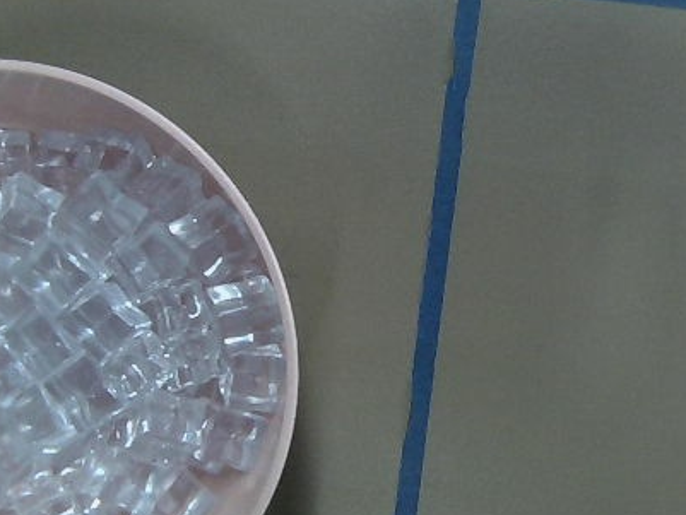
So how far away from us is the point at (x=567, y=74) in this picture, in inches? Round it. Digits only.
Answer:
14
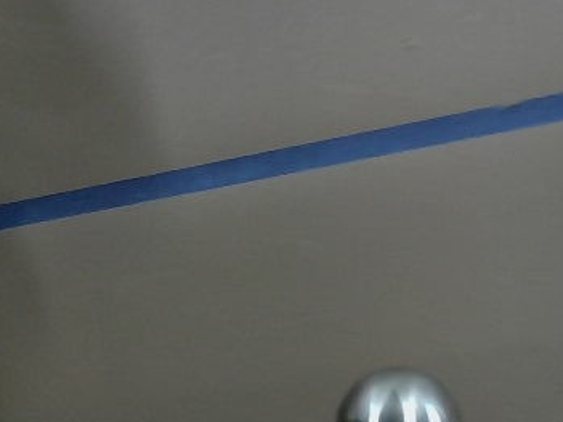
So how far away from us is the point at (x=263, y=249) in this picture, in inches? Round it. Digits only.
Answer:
11
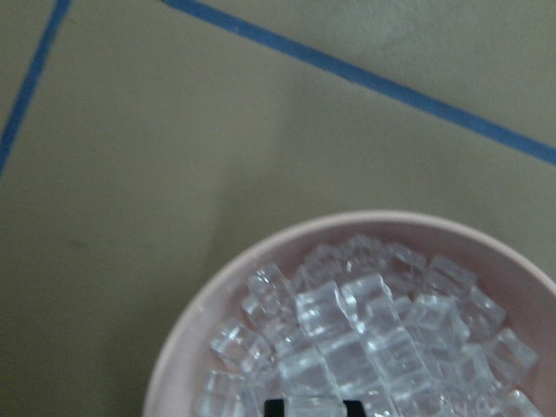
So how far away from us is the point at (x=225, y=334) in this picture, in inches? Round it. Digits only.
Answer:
9
